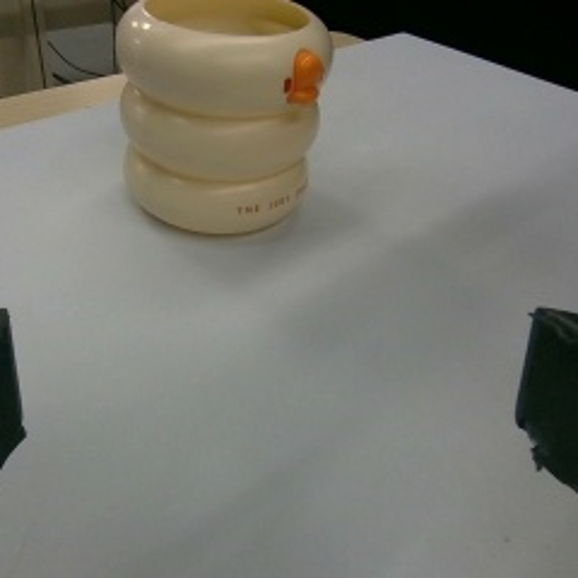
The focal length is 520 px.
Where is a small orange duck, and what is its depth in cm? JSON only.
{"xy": [304, 75], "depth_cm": 22.4}
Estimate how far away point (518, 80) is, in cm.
49.1
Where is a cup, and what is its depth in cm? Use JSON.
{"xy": [222, 114], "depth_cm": 23.1}
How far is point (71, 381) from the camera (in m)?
0.207
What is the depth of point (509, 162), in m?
0.372
